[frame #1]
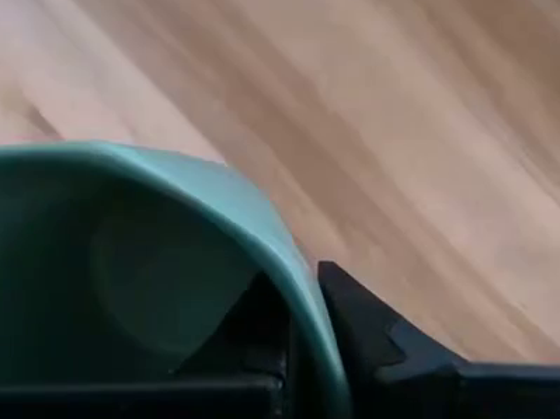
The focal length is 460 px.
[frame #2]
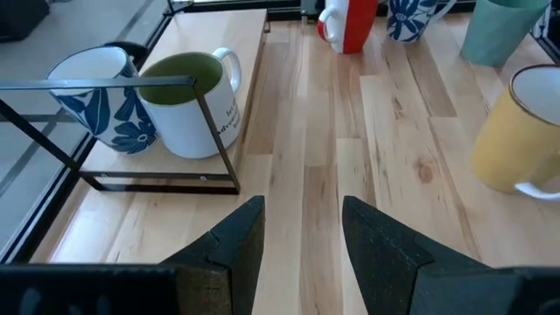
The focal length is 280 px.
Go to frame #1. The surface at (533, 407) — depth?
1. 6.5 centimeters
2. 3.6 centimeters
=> 2.
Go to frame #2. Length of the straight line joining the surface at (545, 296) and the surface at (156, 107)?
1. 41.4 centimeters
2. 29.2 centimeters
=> 2.
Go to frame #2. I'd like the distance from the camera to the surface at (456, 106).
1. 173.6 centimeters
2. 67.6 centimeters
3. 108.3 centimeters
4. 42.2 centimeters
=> 4.
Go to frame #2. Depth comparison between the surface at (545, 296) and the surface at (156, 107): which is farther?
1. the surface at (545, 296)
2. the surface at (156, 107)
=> 2.
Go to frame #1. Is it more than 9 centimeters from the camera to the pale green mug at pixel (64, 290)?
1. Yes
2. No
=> 1.
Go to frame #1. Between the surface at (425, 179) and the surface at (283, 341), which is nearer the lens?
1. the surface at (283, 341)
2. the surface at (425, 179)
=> 1.
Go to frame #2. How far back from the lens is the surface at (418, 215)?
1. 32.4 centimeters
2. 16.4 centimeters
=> 1.
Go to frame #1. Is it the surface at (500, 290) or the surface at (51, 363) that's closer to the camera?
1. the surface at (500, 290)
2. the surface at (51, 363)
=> 2.
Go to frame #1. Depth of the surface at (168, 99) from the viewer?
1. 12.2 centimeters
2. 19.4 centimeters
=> 2.
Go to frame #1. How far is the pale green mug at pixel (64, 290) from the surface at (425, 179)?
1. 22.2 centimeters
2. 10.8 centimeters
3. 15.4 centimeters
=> 3.
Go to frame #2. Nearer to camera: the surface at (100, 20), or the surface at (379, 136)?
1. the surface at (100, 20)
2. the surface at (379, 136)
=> 2.
